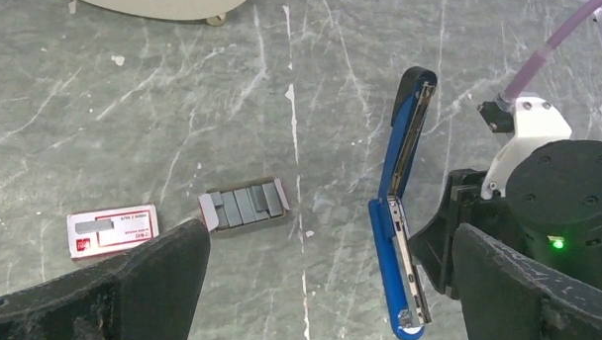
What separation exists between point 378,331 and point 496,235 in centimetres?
19.3

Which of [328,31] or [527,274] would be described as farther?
[328,31]

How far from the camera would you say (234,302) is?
15.61 inches

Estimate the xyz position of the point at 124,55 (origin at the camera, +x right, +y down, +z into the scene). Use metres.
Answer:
(-0.178, -0.116, 0.455)

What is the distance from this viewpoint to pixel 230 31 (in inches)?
19.86

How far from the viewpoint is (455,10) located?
642 millimetres

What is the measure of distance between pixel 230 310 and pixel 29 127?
241mm

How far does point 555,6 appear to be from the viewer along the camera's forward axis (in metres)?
0.735

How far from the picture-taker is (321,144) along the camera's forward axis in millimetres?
484

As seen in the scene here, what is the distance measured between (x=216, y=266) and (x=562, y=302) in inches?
14.16

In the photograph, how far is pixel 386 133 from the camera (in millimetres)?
516

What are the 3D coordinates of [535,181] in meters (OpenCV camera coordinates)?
(0.116, 0.006, 0.200)

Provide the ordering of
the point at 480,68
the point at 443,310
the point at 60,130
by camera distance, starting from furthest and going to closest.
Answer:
the point at 480,68, the point at 443,310, the point at 60,130

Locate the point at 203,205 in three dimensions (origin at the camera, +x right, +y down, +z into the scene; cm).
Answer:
(-8.9, 3.3, 40.8)

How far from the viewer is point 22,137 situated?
1.310 feet

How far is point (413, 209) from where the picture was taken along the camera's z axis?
1.602 feet

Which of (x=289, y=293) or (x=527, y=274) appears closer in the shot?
(x=527, y=274)

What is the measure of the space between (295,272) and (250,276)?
4.4 centimetres

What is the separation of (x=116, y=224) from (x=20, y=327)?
0.332m

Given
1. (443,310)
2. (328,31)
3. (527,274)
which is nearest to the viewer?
(527,274)

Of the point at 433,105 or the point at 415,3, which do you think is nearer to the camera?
the point at 433,105

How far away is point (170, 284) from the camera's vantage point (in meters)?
0.121

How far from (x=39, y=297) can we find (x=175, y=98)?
38.9cm
